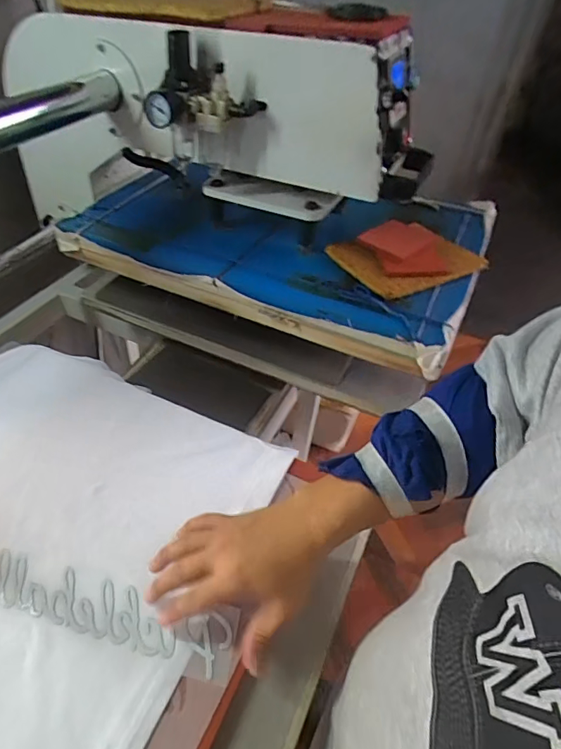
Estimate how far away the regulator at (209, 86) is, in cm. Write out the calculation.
Opposite edges: (142, 104), (267, 104)
Physical span ≈ 15.0 cm
Span in pixels = 267 − 142 = 125 px
Focal length ≈ 460 px
Distance from the camera = focal length × physical span ÷ span in pixels = 460 × 15.0 ÷ 125 = 55.2 cm
